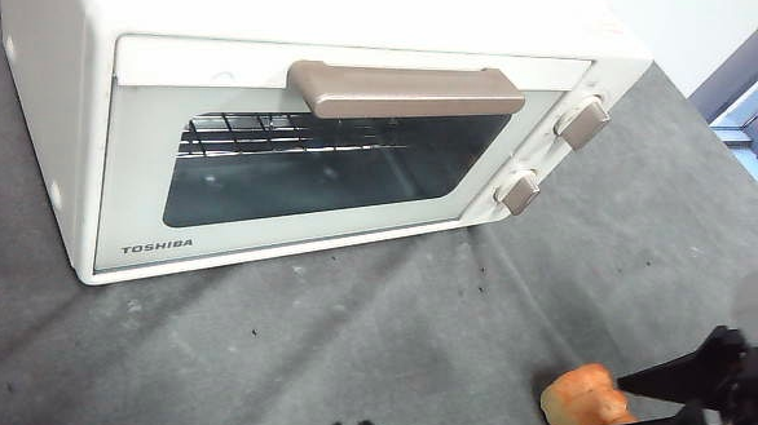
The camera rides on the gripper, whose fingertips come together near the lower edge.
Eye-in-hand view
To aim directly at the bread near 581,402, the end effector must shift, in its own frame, down.
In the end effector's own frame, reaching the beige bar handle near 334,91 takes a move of 0.3 inches to the left, 2.6 inches up and 6.1 inches forward.
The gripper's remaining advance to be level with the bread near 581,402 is 10.5 inches.
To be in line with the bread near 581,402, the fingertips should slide 6.6 inches to the right.
